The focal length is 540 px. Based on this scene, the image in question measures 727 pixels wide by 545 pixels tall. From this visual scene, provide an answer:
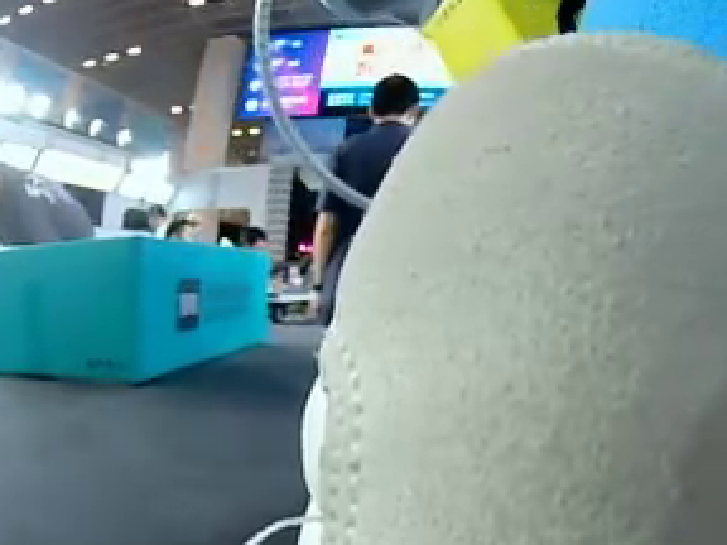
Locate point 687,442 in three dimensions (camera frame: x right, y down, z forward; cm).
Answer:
(2.6, 1.3, 3.6)

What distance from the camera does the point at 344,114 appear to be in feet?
19.086

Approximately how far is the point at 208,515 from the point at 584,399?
21.9cm

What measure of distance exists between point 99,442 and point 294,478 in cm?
14.8

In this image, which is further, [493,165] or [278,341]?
[278,341]

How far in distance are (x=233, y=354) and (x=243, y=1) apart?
21.518ft

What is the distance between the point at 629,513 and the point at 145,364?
0.525 meters

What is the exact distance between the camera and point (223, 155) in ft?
19.907

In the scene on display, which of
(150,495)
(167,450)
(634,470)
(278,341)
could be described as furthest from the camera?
(278,341)

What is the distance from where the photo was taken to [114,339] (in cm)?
49.5

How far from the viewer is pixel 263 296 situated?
2.706ft

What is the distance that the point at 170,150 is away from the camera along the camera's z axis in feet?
20.593

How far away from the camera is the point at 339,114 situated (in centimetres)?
584.6

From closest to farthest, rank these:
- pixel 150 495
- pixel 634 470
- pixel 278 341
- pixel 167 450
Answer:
pixel 634 470 → pixel 150 495 → pixel 167 450 → pixel 278 341

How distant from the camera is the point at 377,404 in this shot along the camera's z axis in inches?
1.96

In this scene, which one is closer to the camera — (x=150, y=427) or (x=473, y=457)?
(x=473, y=457)

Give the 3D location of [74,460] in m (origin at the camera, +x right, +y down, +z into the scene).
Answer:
(-0.184, 0.096, 0.278)

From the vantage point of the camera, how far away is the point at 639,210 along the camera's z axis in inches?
1.70

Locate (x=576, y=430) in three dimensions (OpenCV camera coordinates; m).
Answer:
(0.017, 0.013, 0.039)

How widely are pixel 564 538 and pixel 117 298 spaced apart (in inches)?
20.73

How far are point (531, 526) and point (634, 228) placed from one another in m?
0.028

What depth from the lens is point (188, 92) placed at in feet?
20.411
